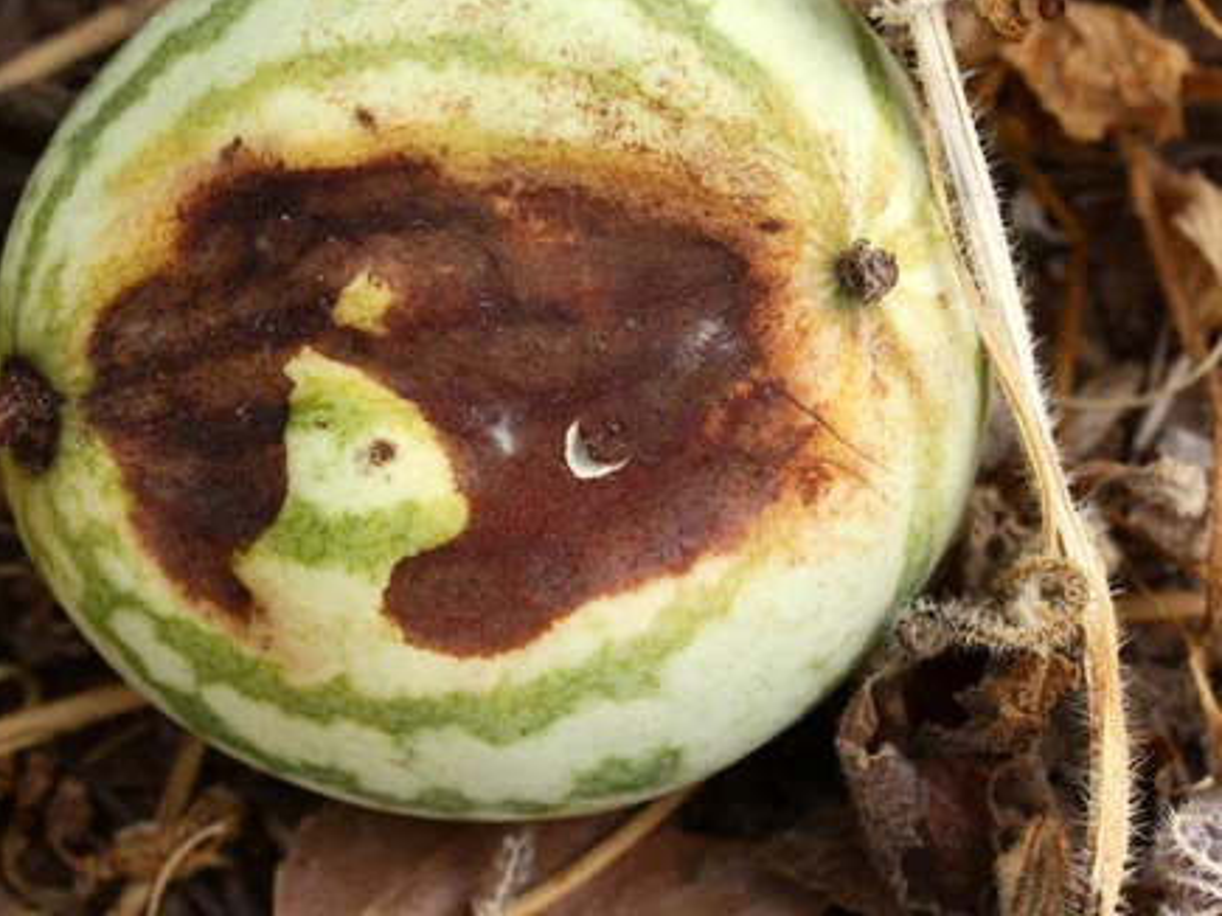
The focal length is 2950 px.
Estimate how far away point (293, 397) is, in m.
0.485
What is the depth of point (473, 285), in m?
0.481
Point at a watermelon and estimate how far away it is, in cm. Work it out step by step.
Pixel: (495, 347)
Opposite edges: (15, 515), (925, 195)
Apparent span = sqrt((925 - 15)^2 + (515 - 195)^2) = 965 px
Physical span ≈ 15.9 cm
Depth = focal length * physical span / apparent span = 2950 * 15.9 / 965 = 48.6 cm
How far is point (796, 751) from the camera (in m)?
0.589
